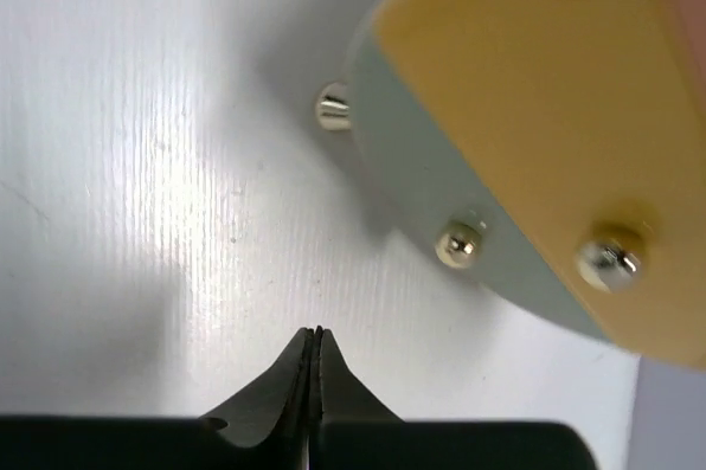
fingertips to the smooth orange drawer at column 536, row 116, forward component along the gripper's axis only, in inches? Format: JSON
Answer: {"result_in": 1.7}
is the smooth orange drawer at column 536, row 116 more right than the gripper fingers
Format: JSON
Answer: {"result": true}
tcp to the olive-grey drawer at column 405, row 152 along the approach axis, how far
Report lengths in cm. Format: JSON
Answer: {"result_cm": 9.2}
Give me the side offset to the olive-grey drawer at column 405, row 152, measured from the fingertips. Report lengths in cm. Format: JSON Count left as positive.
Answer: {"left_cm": -3.7}
